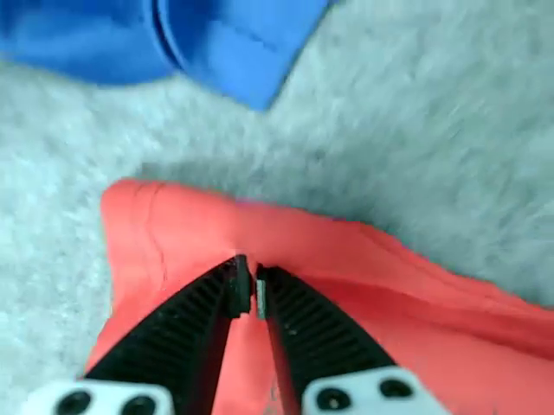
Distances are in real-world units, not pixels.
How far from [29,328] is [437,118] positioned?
0.578 ft

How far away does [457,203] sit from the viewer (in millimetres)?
140

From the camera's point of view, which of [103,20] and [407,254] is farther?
[407,254]

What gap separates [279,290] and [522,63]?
0.104 metres

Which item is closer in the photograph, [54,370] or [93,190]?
[93,190]

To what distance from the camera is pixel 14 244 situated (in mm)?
145

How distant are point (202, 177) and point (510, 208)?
0.360 feet

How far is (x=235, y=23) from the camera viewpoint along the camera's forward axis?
0.366 ft

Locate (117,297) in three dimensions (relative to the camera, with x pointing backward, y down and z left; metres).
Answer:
(-0.152, 0.036, 0.057)

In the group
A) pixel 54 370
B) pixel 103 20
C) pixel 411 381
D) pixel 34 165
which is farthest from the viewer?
pixel 54 370

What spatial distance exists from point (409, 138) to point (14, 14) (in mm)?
122

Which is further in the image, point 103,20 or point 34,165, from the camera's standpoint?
point 34,165

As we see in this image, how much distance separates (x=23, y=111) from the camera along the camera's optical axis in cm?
12.8

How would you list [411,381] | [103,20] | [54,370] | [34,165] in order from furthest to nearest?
[54,370], [34,165], [103,20], [411,381]

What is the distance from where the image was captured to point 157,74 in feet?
0.393

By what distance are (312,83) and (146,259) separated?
8.3cm

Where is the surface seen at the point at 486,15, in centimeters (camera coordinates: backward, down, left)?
(-11.8, -5.6, -6.6)

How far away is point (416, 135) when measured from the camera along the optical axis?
133 mm

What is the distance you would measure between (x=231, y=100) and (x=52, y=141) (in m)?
0.062

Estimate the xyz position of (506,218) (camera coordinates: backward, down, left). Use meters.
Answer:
(-0.141, 0.005, -0.086)

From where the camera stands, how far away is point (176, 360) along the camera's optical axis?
85 millimetres

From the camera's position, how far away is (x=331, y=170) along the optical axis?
0.138 m

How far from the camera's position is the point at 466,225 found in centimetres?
14.3
